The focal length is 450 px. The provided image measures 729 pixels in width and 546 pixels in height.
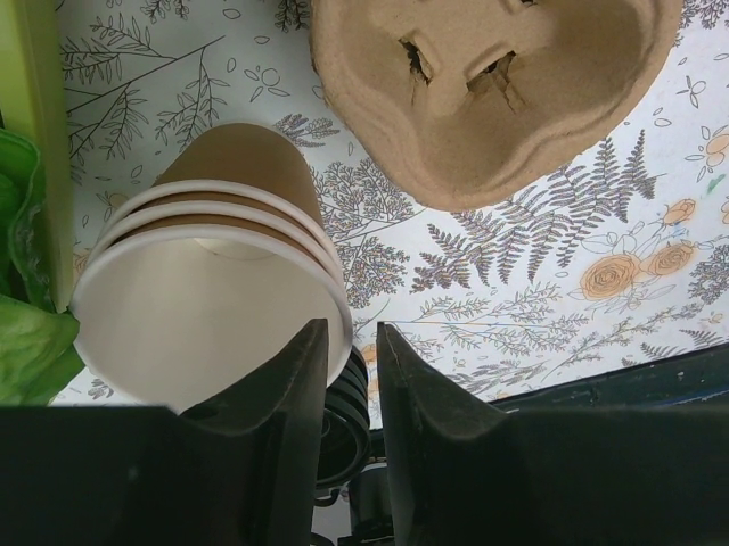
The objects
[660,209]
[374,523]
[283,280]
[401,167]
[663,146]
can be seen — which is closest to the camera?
[401,167]

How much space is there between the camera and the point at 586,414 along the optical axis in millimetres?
34

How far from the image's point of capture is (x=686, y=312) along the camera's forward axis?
335mm

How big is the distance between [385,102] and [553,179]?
143 millimetres

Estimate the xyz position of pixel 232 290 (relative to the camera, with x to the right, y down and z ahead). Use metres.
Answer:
(-0.056, 0.006, 0.206)

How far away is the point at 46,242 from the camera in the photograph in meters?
0.148

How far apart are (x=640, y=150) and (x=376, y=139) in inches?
6.95

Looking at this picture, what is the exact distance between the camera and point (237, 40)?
0.635ft

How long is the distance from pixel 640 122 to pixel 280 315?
8.34 inches

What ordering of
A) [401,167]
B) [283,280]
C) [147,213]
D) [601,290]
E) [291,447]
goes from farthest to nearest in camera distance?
[601,290], [283,280], [401,167], [147,213], [291,447]

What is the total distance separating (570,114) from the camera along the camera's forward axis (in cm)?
16.0

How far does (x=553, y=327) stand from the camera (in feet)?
1.090

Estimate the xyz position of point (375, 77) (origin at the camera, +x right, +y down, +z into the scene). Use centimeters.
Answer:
(0.7, -6.8, 15.1)

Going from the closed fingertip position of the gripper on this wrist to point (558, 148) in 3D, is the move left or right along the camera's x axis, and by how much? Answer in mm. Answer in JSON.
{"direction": "right", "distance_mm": 76}

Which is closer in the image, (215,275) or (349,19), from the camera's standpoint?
(349,19)

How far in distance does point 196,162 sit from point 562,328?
28.4 centimetres

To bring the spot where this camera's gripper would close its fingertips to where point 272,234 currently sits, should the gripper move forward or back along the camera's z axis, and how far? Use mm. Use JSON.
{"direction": "back", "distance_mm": 20}

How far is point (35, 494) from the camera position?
0.030 metres

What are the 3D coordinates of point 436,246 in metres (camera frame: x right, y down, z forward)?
(0.050, -0.019, 0.275)

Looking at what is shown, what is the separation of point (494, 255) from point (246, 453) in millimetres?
259

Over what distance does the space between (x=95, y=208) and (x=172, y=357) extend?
0.120 meters

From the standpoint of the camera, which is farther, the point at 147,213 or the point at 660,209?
the point at 660,209

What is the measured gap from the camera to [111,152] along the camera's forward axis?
0.221 meters

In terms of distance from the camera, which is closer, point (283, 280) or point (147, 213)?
point (147, 213)

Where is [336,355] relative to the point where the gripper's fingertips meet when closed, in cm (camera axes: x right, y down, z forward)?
(-0.5, 1.0, 1.0)

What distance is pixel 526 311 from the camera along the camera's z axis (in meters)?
0.319

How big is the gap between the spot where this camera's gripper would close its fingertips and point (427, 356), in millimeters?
204
